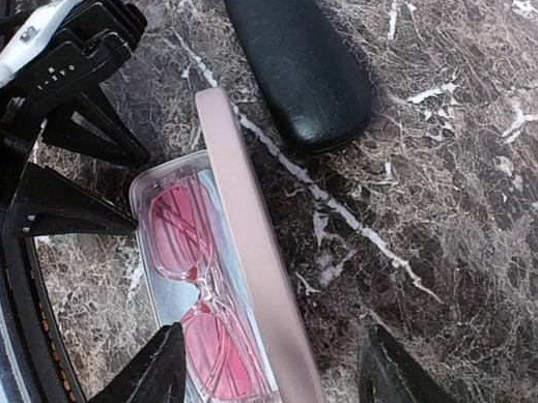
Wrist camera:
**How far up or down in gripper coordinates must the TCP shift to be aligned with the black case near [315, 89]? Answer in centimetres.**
up: 3.9 centimetres

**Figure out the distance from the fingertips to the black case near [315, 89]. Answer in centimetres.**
14.4 centimetres

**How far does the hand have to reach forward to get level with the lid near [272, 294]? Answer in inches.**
1.2 inches

